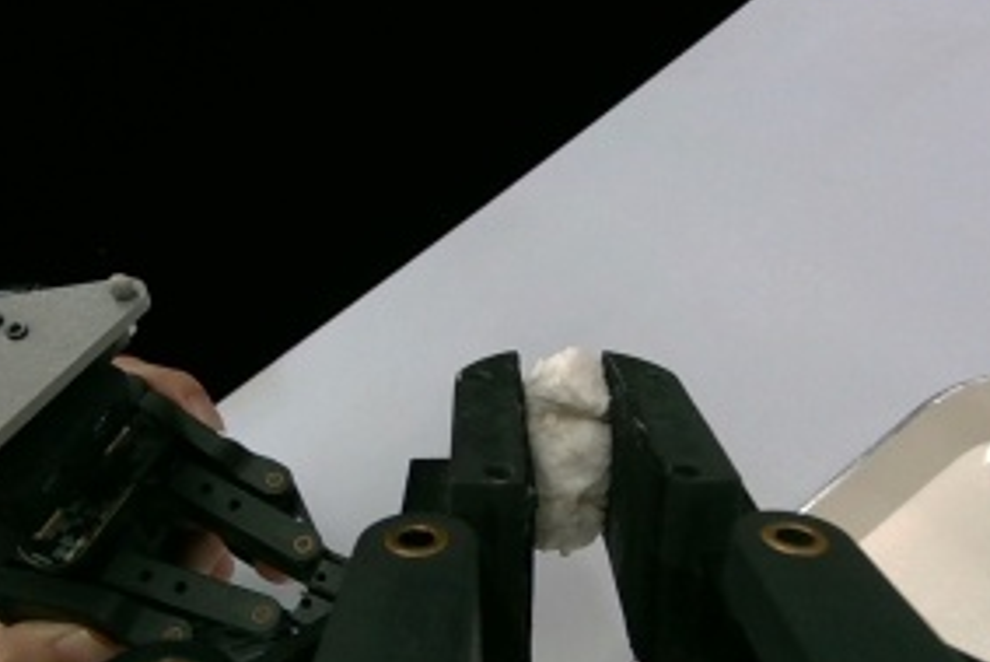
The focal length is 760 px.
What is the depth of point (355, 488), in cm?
34.9
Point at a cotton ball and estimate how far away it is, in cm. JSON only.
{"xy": [564, 387], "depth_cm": 9.8}
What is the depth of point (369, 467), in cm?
35.6
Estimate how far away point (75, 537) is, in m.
0.197
